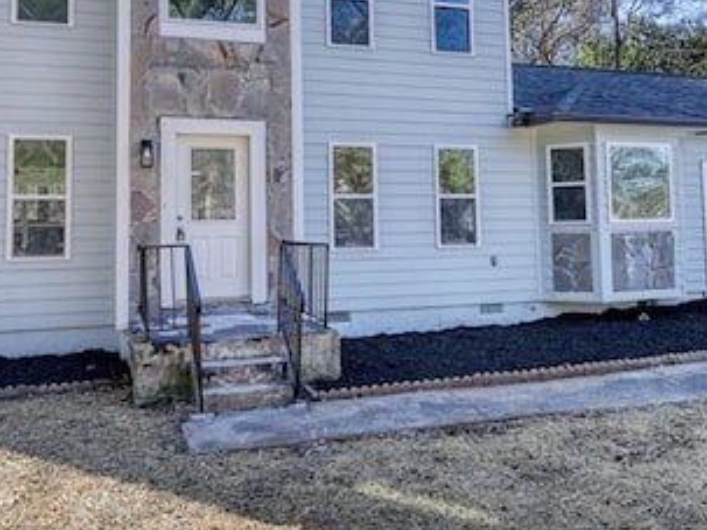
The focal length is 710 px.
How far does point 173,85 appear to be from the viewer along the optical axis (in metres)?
7.83

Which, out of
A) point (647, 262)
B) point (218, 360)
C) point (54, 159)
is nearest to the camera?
point (218, 360)

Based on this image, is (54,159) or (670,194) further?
(670,194)

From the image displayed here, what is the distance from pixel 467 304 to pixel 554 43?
1379cm

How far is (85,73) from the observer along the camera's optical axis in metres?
8.06

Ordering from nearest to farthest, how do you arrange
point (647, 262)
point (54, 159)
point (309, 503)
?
1. point (309, 503)
2. point (54, 159)
3. point (647, 262)

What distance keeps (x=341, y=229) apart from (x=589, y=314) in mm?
3822

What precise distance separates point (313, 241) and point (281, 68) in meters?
2.19

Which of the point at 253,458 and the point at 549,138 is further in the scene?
the point at 549,138

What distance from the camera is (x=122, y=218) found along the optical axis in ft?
25.2

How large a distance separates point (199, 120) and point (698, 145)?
802cm

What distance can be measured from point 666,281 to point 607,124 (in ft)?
7.77

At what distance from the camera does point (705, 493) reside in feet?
15.3

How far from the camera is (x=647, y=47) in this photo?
67.9ft

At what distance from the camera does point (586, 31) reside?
68.6 ft

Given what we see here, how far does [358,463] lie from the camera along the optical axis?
17.0ft

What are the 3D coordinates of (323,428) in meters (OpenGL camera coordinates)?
(-0.24, -1.27, -5.90)

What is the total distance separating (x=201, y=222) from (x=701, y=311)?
7359 millimetres

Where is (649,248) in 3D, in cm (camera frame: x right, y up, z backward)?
(413, 26, -994)

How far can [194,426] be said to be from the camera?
602 centimetres

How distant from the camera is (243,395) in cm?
654

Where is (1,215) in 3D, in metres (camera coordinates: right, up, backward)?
(-3.84, 0.56, -7.83)

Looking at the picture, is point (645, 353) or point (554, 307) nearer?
point (645, 353)
